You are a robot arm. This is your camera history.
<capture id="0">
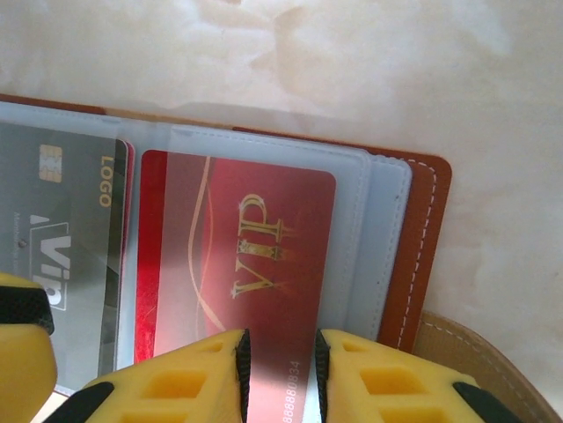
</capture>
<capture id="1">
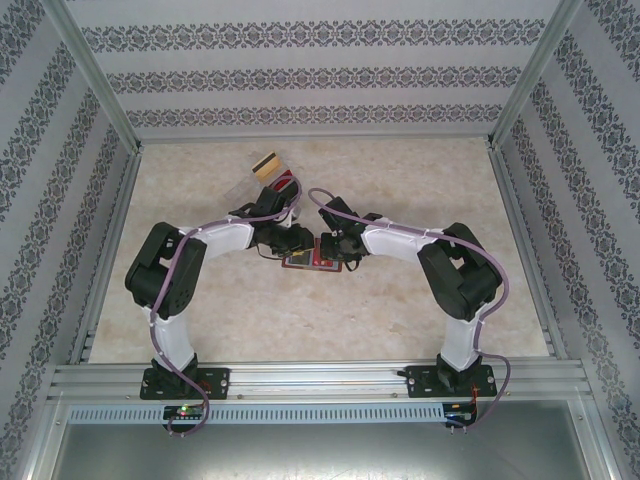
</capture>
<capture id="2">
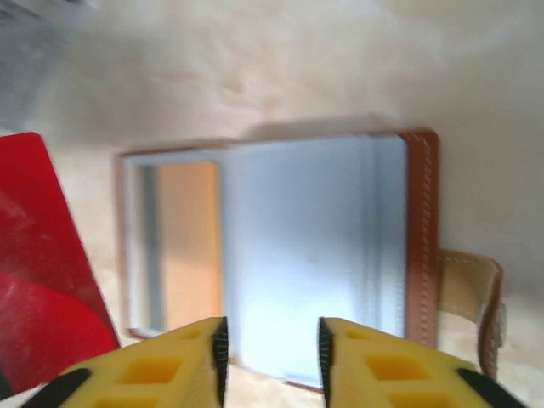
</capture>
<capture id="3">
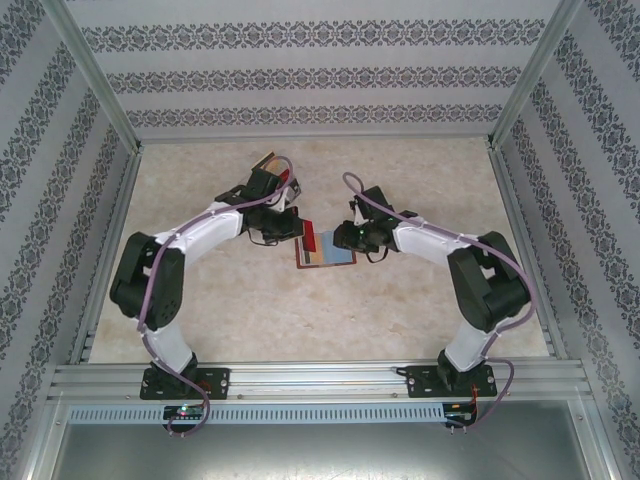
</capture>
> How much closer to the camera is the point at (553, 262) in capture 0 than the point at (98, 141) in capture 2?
115mm
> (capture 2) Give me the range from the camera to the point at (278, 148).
135mm
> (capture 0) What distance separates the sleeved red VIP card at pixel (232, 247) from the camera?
93mm
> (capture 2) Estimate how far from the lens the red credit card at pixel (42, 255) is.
108mm
